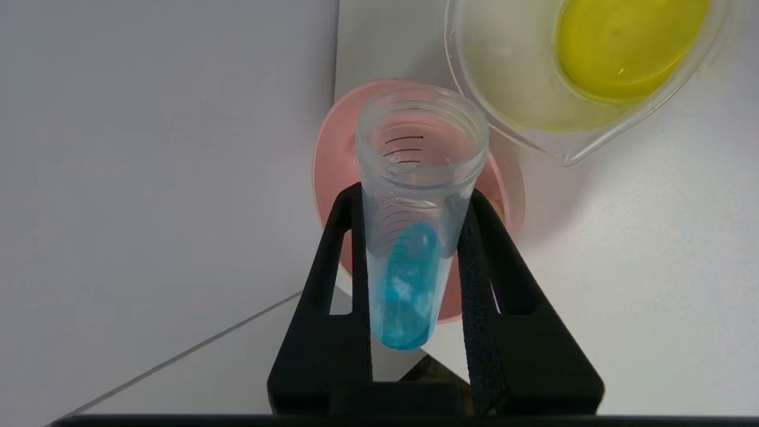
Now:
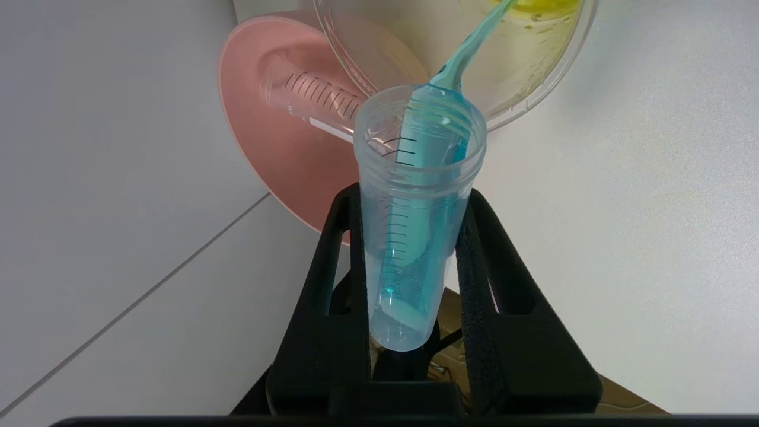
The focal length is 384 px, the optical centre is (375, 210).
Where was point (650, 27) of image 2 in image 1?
[737, 114]
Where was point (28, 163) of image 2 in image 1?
[135, 190]
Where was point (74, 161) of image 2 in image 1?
[169, 198]
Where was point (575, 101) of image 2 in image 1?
[660, 186]
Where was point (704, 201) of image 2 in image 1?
out of view
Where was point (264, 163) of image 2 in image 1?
hidden
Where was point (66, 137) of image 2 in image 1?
[172, 175]
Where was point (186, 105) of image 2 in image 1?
[273, 175]
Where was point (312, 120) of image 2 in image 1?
hidden
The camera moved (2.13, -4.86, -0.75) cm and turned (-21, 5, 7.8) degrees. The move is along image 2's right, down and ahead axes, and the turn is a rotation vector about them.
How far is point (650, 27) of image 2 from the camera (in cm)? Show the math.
Match in image 1: (737, 114)
Lens distortion: small
With the camera's turn undone = (737, 114) rotated by (21, -5, -7.8) degrees = (714, -99)
Shift in y = -99 − 27 = -126 px
Pixels from centre = -99 − 210 = -309 px
Depth = (focal length × move down − pixels from centre × move ahead) / shift = (384 × (-4.86) − (-309) × (-0.75)) / (-126) = (-1866.24 − 231.75) / (-126) = -2097.99 / (-126) = 16.7 cm
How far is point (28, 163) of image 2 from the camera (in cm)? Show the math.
Match in image 1: (135, 190)
Lens distortion: small
With the camera's turn undone = (135, 190) rotated by (21, -5, -7.8) degrees = (53, 75)
Shift in y = 75 − 163 = -88 px
Pixels from centre = 75 − 210 = -135 px
Depth = (focal length × move down − pixels from centre × move ahead) / shift = (384 × (-4.86) − (-135) × (-0.75)) / (-88) = (-1866.24 − 101.25) / (-88) = -1967.49 / (-88) = 22.4 cm
